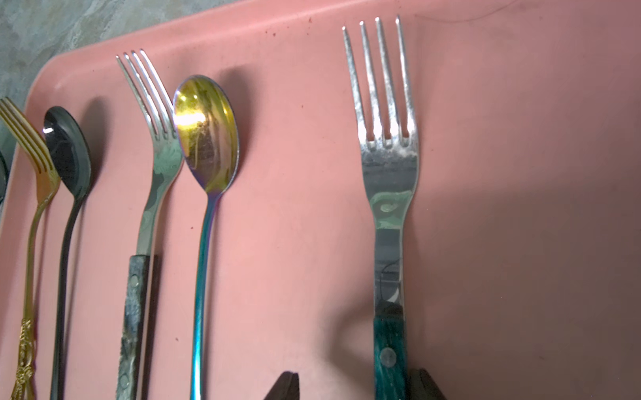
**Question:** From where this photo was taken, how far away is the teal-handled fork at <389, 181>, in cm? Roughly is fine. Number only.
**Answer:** 11

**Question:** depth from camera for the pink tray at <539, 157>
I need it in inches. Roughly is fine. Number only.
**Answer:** 3

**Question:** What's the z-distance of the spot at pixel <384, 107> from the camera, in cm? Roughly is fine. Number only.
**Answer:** 11

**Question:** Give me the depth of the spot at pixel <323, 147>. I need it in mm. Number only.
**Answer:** 121

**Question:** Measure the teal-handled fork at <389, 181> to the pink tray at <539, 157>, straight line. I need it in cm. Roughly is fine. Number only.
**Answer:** 5

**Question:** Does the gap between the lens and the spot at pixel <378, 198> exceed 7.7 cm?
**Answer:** yes

